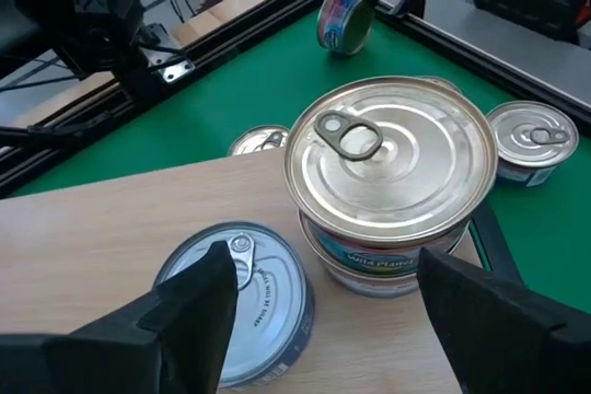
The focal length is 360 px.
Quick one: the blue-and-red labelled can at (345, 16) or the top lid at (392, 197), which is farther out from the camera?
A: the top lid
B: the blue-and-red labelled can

B

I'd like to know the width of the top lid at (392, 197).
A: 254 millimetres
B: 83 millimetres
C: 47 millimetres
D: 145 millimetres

B

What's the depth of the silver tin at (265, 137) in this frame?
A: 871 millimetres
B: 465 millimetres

B

